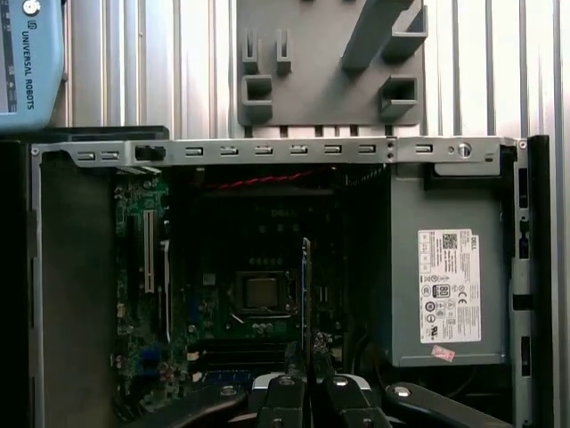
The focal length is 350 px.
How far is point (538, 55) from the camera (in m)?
0.40
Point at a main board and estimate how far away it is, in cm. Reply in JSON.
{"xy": [134, 348], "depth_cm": 37.6}
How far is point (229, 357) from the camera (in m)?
0.38
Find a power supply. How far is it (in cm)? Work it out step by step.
Pixel: (445, 268)
Opposite edges: (438, 363), (442, 189)
Size in the image = √((442 - 438)² + (363 - 189)²) = 174 px
Real size ≈ 11.9 cm
Distance = focal length · real size / size in the image = 350 · 11.9 / 174 = 23.9 cm
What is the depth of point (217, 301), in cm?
37.9
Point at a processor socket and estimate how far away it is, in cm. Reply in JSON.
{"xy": [261, 293], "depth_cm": 37.6}
